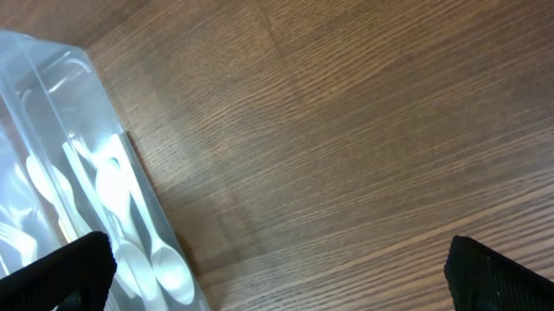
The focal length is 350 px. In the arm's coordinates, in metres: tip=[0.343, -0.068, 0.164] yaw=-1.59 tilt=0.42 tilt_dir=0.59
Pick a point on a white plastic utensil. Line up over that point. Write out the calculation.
White plastic utensil: pixel (169, 265)
Where the gripper would land: (338, 151)
Offset right in the image ≈ -0.150 m
Offset up in the image ≈ -0.113 m
Image right, in the arm's axes = (cos(yaw), sin(yaw)) = (cos(-1.59), sin(-1.59)) = (-0.019, -1.000)
Image up, in the arm's axes = (-sin(yaw), cos(yaw)) = (1.000, -0.019)
Move = offset right × image right + offset up × image up = -0.150 × (-0.019, -1.000) + (-0.113) × (1.000, -0.019) = (-0.110, 0.152) m
Goal = tip + move = (0.343, -0.068) + (-0.110, 0.152) = (0.233, 0.084) m
Length of the move = √((-0.110)² + 0.152²) = 0.188 m
Already lined up (within 0.02 m)? 0.188 ≥ 0.02, so no
